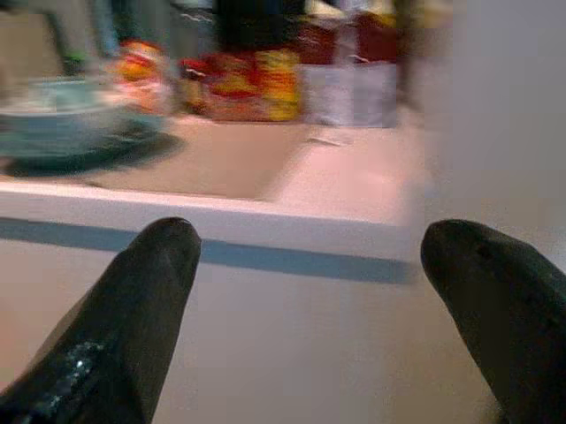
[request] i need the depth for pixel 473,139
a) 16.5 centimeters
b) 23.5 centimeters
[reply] b
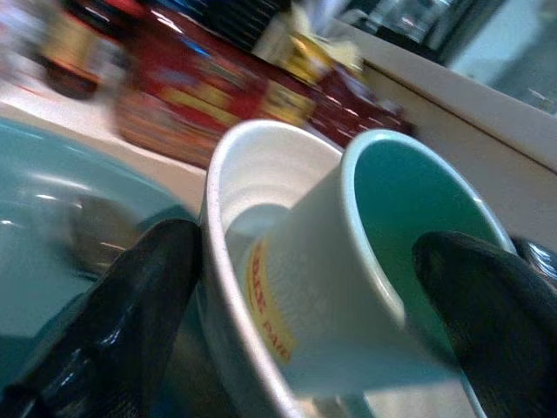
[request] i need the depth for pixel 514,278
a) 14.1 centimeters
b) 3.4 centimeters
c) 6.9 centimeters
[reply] c
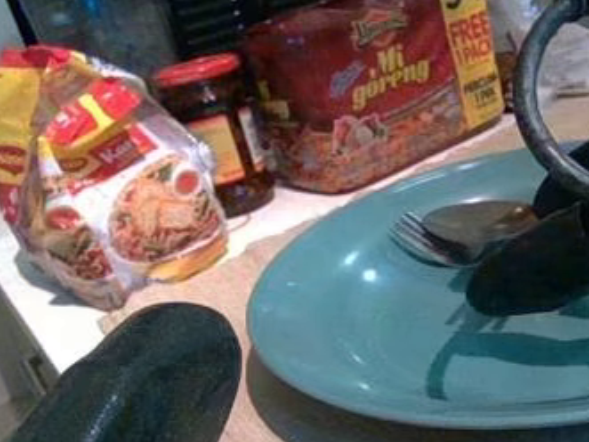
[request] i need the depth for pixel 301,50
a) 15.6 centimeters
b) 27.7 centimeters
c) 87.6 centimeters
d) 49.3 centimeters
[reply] d
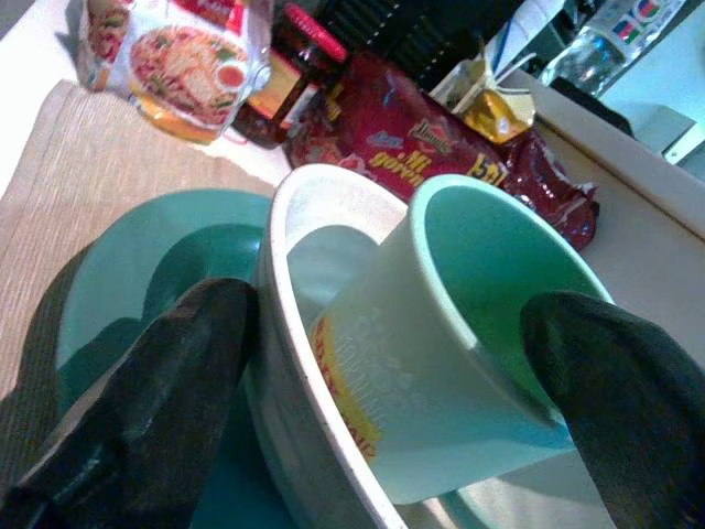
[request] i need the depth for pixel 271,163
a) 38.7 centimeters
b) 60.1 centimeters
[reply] a
